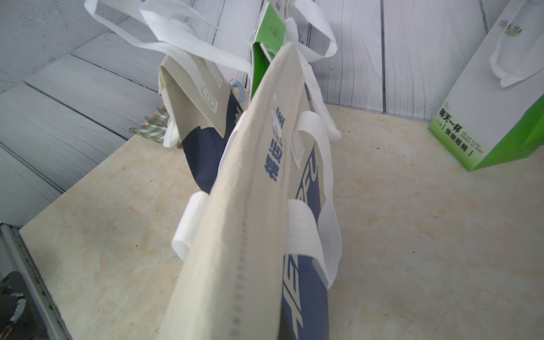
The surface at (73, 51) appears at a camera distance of 50 cm.
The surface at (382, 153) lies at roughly 40 cm from the camera.
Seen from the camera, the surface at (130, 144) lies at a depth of 59 cm.
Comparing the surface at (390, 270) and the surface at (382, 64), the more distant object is the surface at (382, 64).
